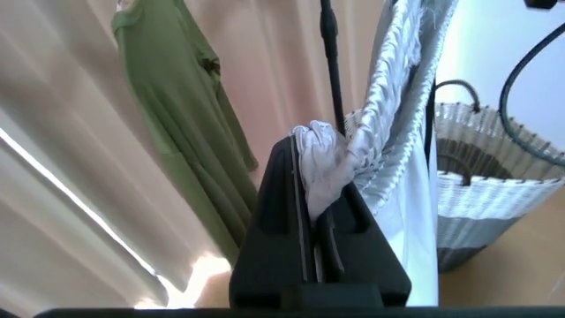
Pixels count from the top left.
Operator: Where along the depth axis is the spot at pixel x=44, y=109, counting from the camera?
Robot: 53.7 centimeters
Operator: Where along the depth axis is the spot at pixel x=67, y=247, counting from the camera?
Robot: 67.9 centimeters
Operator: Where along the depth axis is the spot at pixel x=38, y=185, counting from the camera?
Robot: 58.2 centimeters
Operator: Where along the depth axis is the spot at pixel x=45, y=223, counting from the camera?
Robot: 62.5 centimeters
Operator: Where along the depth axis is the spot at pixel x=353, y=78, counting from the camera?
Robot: 99.4 centimeters
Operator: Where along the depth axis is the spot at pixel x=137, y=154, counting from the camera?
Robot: 67.1 centimeters
